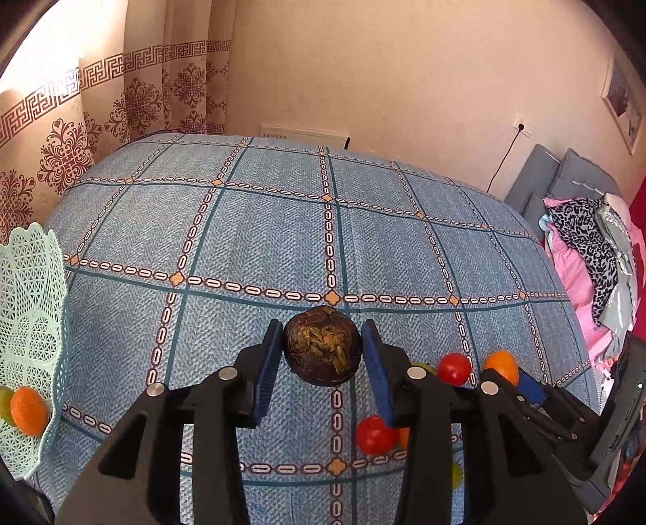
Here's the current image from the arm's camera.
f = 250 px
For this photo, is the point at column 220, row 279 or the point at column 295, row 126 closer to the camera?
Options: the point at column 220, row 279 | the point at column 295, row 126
the point at column 220, row 279

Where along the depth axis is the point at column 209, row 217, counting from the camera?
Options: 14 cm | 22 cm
22 cm

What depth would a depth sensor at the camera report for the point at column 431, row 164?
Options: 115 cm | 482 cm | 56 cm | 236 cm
115 cm

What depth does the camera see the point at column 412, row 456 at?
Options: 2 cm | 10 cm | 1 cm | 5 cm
5 cm

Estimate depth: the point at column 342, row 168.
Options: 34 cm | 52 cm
34 cm

